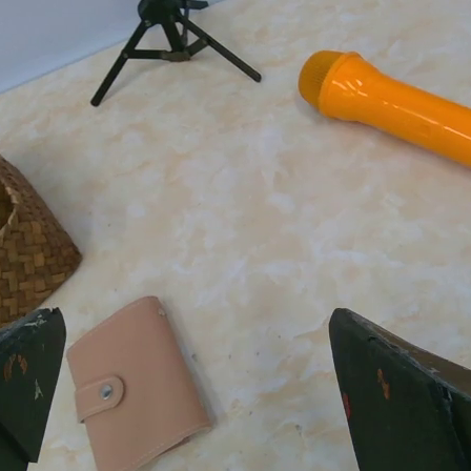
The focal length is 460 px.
1. Point to the card holder.
x=138, y=389
2. Point to the beige marbled tabletop.
x=348, y=241
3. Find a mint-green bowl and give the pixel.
not in view
